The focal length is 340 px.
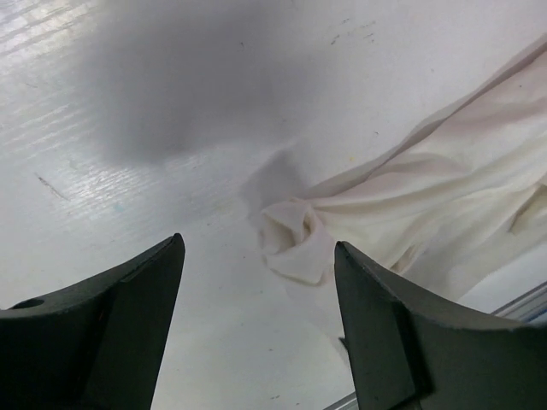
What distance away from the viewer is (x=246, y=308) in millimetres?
260

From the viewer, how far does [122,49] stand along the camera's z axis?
0.469 feet

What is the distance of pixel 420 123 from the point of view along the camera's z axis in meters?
0.22

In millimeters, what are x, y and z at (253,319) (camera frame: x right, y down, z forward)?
(-15, 90, 269)

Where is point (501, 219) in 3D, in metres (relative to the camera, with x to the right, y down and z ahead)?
(0.214, 0.011, 0.309)

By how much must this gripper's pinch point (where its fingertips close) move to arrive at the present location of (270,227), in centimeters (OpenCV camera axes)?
(0.5, -0.4, 7.4)

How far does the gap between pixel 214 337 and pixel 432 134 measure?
221mm

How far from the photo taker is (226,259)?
0.23 metres

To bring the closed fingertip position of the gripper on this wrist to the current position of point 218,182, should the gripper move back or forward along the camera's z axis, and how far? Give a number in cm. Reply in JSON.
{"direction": "forward", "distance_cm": 4.3}

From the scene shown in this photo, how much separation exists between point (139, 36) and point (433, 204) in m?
0.22

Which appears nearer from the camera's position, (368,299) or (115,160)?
(368,299)

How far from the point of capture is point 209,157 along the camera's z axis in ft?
0.60

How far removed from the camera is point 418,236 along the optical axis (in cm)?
27.7

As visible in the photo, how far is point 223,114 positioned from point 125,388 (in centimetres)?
12.8

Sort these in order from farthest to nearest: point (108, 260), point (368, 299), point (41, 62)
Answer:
point (108, 260)
point (41, 62)
point (368, 299)

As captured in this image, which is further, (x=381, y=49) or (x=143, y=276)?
(x=381, y=49)

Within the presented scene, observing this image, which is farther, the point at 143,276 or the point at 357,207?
the point at 357,207

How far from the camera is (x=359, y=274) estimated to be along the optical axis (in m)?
0.11

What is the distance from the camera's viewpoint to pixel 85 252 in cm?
18.8

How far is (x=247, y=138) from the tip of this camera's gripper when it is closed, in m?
0.07

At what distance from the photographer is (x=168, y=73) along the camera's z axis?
15.4 centimetres

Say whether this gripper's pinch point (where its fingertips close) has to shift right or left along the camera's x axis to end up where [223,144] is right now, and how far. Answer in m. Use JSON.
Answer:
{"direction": "left", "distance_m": 0.020}

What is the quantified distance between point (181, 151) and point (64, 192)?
6.2 centimetres

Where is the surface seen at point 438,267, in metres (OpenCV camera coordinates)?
(0.158, 0.058, 0.318)

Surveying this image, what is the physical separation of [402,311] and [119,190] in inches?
6.00

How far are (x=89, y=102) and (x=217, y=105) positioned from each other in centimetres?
5.8

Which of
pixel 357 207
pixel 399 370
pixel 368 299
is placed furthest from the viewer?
pixel 357 207
